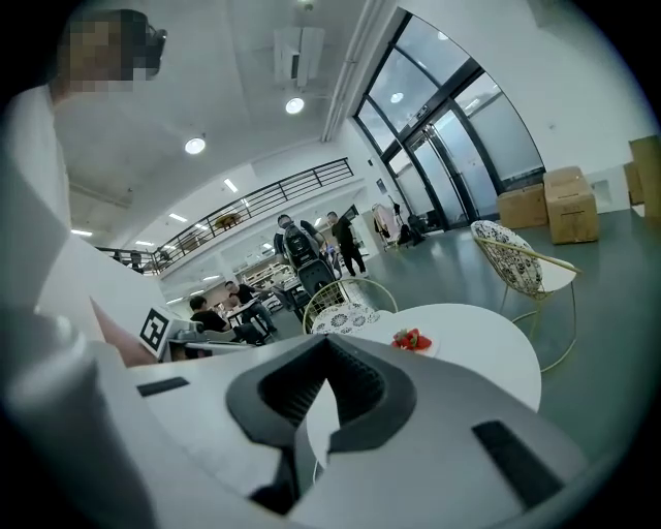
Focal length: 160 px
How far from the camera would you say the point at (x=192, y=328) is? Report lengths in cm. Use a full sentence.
The z-distance from the camera to the point at (x=192, y=328) is 20 cm.
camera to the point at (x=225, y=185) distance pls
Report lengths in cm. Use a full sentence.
Along the camera's viewing axis, the point at (x=225, y=185) is 429 cm out.
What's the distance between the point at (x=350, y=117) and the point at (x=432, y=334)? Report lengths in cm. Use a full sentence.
The real-world distance between the point at (x=350, y=117) and the point at (x=432, y=334) is approximately 620 cm.
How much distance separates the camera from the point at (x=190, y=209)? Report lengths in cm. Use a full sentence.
From the viewpoint of this photo, the point at (x=190, y=209) is 400 cm away.
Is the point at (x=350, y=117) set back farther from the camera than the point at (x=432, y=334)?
yes
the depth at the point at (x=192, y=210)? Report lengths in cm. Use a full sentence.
The distance between the lens and the point at (x=192, y=210) is 403 cm.
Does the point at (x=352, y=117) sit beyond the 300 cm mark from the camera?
yes
